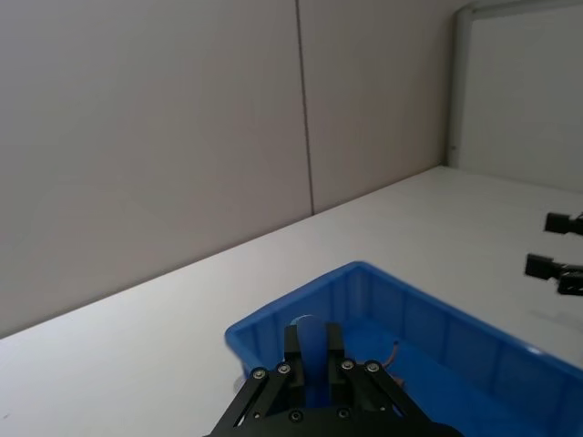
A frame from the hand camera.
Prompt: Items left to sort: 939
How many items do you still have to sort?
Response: I have 939 items left to sort.

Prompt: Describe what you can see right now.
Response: My black gripper is over an open blue bin on a white table, with pale panels behind it and part of a black device at the right edge.

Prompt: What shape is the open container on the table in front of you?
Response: It is roughly rectangular with rounded corners.

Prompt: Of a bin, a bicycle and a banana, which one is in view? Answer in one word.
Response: Bin

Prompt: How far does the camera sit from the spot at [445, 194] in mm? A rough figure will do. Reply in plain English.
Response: Approximately 740 millimeters.

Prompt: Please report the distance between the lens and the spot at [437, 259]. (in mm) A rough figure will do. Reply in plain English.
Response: Somewhere near 523 millimeters.

